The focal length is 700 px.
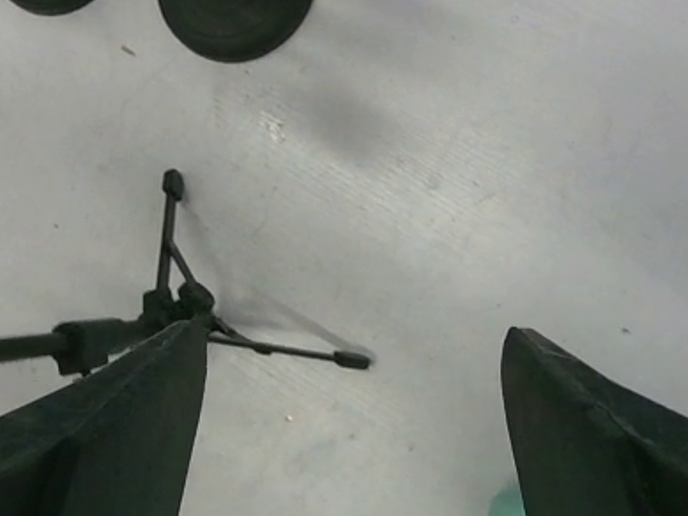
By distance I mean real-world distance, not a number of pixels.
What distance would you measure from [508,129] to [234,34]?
18.7 cm

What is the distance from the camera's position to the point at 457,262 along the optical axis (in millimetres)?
428

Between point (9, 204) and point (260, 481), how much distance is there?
0.267 meters

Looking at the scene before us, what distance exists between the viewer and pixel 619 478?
0.269 ft

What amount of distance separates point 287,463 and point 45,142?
28.3 cm

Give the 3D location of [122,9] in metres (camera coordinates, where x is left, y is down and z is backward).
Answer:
(0.154, -0.174, -0.488)

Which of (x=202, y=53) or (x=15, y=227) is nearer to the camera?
(x=202, y=53)

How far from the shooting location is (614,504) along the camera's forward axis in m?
0.084

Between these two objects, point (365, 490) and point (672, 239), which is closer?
point (672, 239)

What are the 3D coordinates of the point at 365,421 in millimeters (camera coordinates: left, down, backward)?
(-14, 103, -439)

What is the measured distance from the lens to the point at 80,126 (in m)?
0.494

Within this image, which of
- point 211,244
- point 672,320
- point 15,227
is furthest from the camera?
point 15,227

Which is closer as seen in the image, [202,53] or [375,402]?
[375,402]

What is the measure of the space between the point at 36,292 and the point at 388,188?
262 millimetres

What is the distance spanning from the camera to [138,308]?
1.570ft

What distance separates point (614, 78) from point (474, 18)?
9.3 cm

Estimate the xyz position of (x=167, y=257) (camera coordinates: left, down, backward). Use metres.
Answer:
(0.117, -0.001, -0.466)

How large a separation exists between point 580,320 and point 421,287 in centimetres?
9.7

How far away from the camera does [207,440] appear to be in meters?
0.463

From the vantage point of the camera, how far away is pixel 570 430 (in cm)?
10.1

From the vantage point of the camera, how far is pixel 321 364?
447 mm

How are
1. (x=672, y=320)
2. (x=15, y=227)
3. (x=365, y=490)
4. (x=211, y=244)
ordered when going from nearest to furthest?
(x=672, y=320), (x=365, y=490), (x=211, y=244), (x=15, y=227)

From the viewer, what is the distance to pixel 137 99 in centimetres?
48.4
